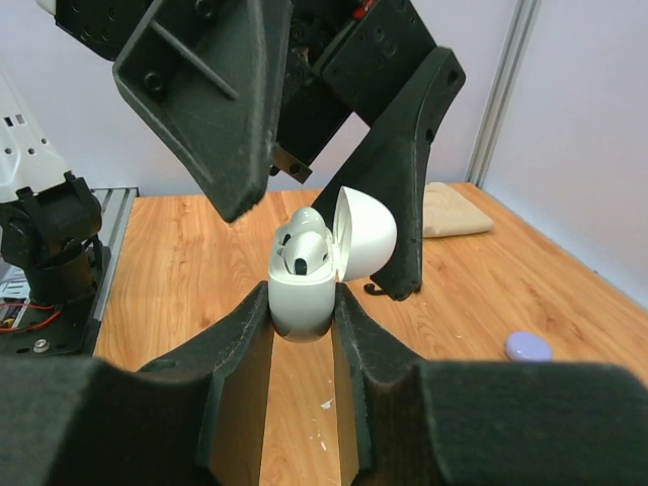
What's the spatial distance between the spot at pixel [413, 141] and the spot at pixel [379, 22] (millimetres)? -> 53mm.
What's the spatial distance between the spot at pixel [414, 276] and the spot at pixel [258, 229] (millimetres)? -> 526mm.
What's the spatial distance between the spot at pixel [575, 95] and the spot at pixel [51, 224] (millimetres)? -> 779mm.
